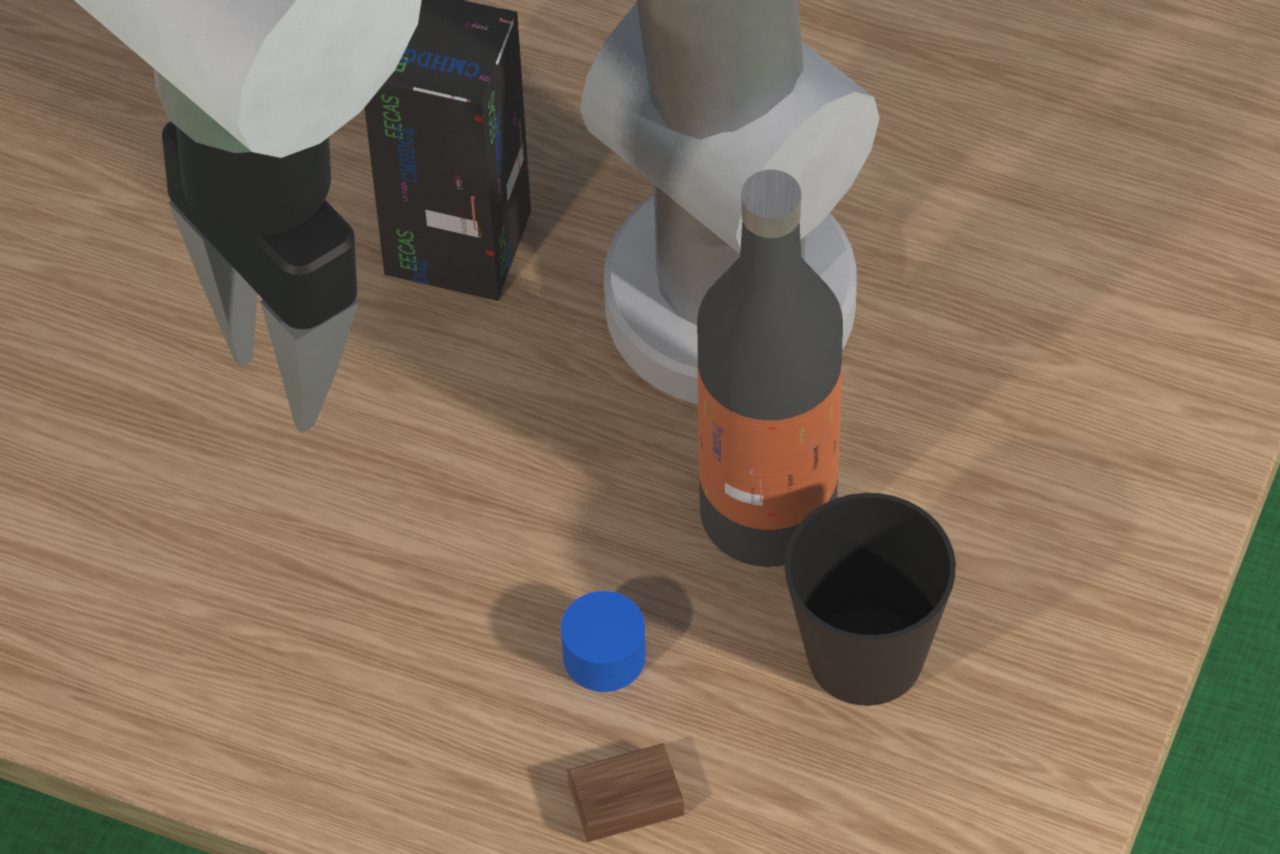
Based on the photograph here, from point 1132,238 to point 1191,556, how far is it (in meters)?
0.214

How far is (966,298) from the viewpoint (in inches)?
101.21

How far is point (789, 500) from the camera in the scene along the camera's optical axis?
2422mm

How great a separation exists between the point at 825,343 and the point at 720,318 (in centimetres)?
5.6

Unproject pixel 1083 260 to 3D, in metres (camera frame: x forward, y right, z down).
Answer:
(2.583, 0.254, -0.095)

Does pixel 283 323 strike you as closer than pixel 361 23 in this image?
No

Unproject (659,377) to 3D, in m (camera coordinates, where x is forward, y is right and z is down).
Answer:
(2.526, 0.011, -0.028)

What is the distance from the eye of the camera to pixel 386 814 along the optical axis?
2401 millimetres

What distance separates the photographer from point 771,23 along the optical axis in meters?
2.288

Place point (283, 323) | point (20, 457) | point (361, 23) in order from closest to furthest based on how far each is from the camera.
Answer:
point (361, 23) < point (283, 323) < point (20, 457)

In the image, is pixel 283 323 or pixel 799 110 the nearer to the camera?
pixel 283 323

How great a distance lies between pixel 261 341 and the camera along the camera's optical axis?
256.4 cm

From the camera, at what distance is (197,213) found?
207.7cm

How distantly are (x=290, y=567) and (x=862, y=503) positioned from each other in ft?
1.070

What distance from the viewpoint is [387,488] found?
8.235 ft

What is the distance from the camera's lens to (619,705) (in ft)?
7.984

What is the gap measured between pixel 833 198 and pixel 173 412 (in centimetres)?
40.0
